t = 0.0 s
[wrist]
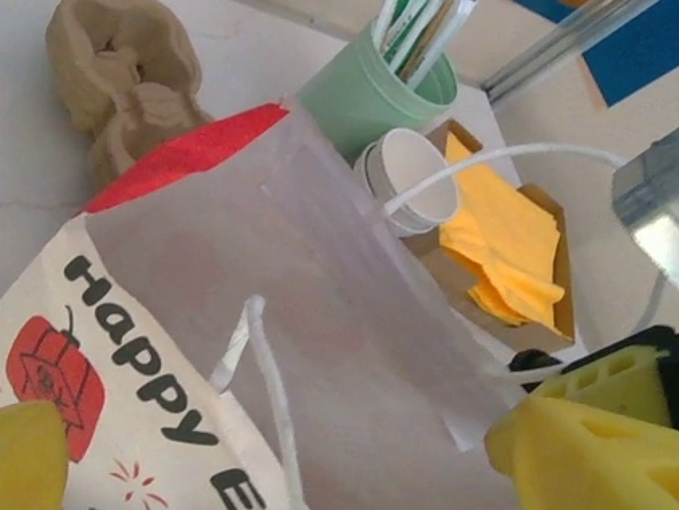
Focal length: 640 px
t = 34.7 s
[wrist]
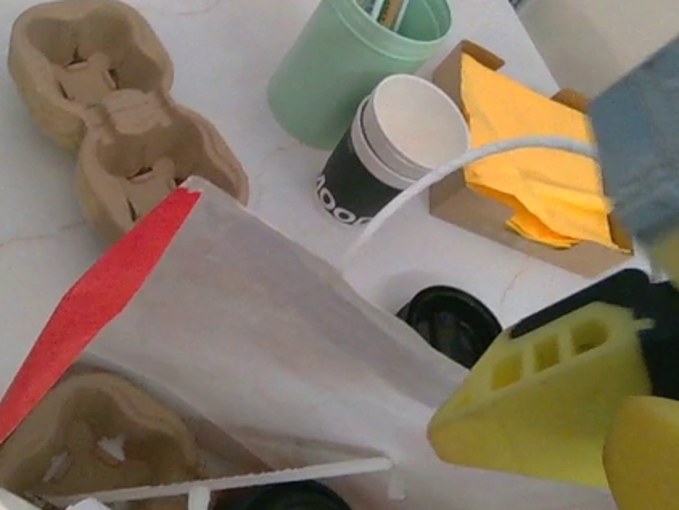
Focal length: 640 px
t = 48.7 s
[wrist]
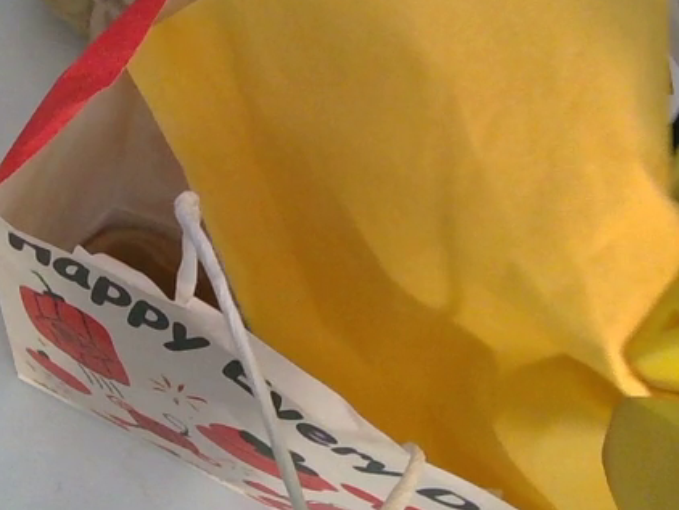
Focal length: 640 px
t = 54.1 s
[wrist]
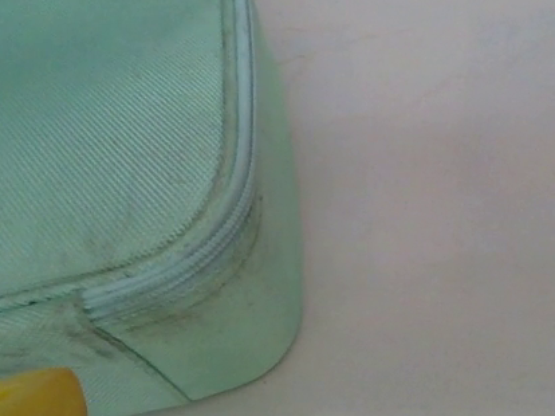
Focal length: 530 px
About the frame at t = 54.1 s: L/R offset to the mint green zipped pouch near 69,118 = 9.3 cm to the left
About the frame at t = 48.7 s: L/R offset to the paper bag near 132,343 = 5.0 cm to the left
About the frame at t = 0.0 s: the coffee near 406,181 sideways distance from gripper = 9.8 cm to the right
